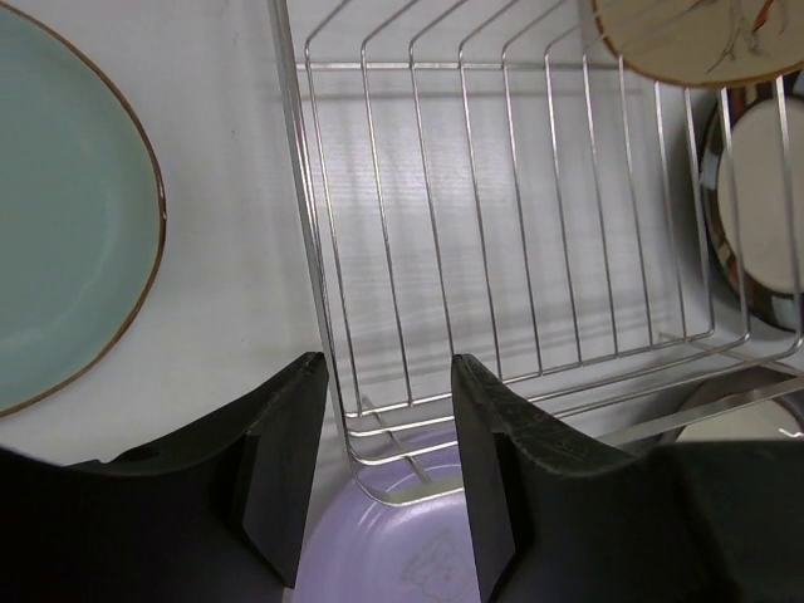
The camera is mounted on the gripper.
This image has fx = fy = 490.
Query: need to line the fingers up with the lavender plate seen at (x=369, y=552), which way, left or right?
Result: left
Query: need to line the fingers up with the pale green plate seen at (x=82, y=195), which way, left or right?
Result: left
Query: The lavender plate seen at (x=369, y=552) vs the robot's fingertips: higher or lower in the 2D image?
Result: lower
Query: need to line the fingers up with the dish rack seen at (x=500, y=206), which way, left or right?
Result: right
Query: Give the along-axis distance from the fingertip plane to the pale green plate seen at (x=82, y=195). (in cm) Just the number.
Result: 11.5
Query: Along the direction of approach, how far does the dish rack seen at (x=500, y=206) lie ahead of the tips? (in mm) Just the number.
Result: 171
